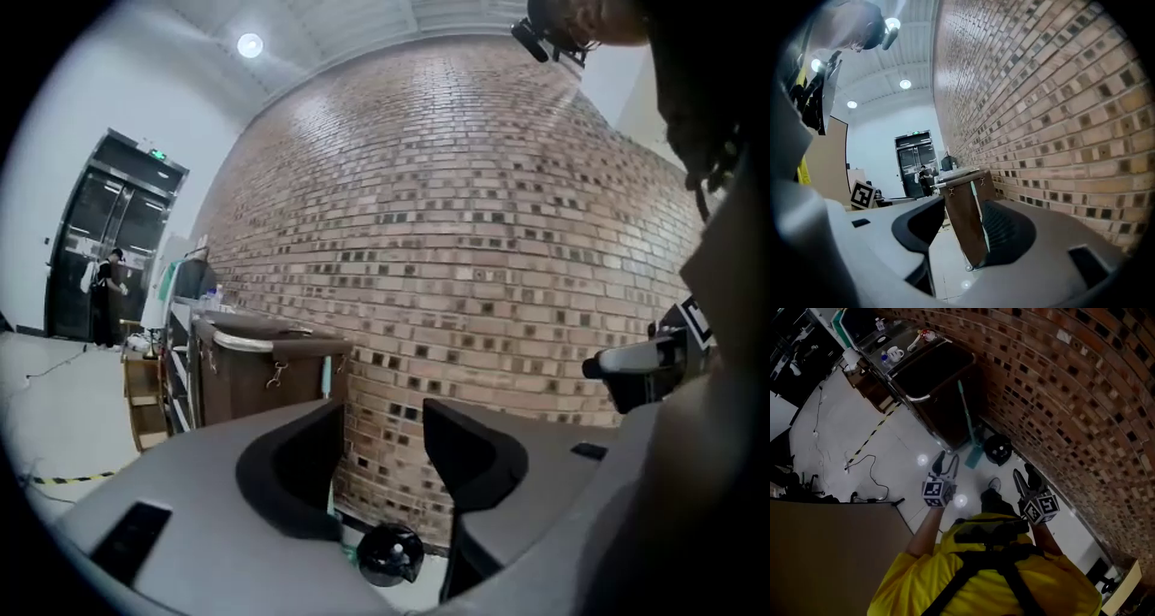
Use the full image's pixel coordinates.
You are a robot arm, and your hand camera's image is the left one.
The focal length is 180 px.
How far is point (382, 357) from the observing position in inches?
26.98

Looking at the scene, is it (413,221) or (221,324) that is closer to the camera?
(221,324)

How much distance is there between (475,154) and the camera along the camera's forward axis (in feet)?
2.130

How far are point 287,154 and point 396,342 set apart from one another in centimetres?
188.2

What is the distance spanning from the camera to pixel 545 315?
501 mm

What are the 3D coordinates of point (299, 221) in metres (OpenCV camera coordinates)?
(-0.525, -0.525, 0.979)

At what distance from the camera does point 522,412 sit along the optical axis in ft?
1.587

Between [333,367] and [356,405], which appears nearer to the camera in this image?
[333,367]

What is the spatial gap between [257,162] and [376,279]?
7.257ft

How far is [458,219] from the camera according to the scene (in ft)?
2.125

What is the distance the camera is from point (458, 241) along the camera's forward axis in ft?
2.097

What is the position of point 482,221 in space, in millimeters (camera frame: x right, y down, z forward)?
(375, -335, 614)

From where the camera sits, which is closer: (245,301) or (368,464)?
(368,464)

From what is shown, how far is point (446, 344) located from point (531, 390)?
0.342 m

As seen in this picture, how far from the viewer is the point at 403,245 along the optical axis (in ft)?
2.349

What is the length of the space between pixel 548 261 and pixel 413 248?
51.6cm

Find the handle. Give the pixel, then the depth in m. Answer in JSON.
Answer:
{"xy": [326, 375], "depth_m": 0.445}

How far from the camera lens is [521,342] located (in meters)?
0.522
